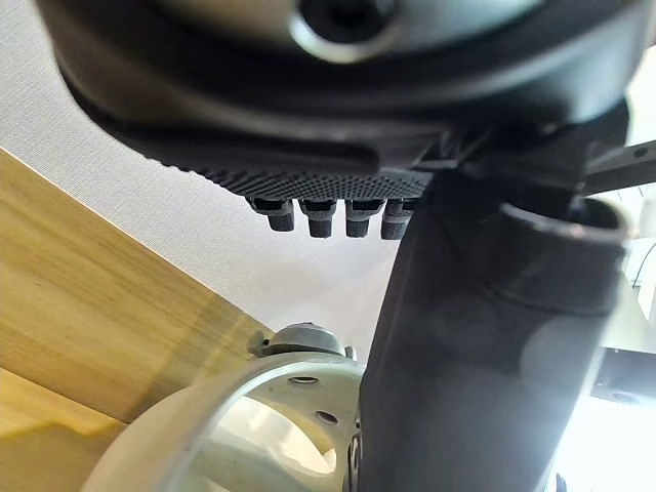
Find the distance between the spot at pixel (240, 450) and the camera.
[A] 2.0 inches
[B] 3.6 inches
[C] 6.6 inches
[D] 1.1 inches
-> [C]
Along the viewing direction, how far away is the spot at pixel (148, 93)?
[A] 1.0 inches
[B] 3.2 inches
[C] 1.8 inches
[D] 0.6 inches
-> [C]
How much further away from here is the spot at pixel (213, 425) than the spot at pixel (393, 407)?
[A] 2.0 inches
[B] 4.3 inches
[C] 3.0 inches
-> [A]
is the spot at pixel (416, 414) closer than 1 inch to the camera
[A] No
[B] Yes
-> [A]
Tell me the distance from the viewpoint to the spot at pixel (393, 441).
[A] 4.7 inches
[B] 2.6 inches
-> [B]
I want to know how far the spot at pixel (544, 462) is from the camera.
[A] 4.1 inches
[B] 7.2 inches
[C] 12.4 inches
[D] 2.4 inches
-> [D]
